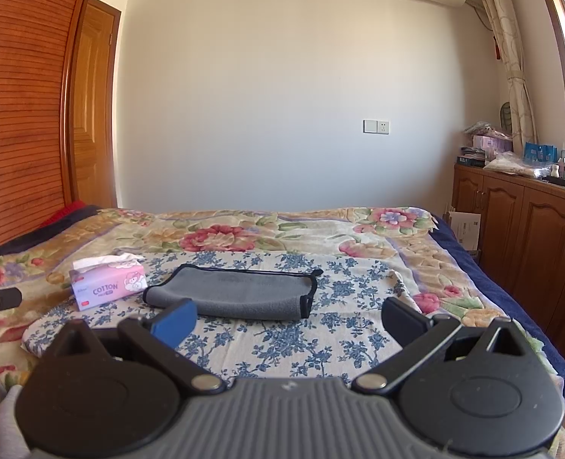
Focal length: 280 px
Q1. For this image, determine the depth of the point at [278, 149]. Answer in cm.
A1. about 176.5 cm

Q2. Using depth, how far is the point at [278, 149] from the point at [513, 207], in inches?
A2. about 55.9 in

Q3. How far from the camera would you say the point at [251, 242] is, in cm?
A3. about 86.5 cm

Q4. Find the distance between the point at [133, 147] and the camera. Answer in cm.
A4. about 185.6 cm

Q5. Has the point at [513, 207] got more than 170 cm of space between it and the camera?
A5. no

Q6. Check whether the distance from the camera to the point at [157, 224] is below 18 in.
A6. no

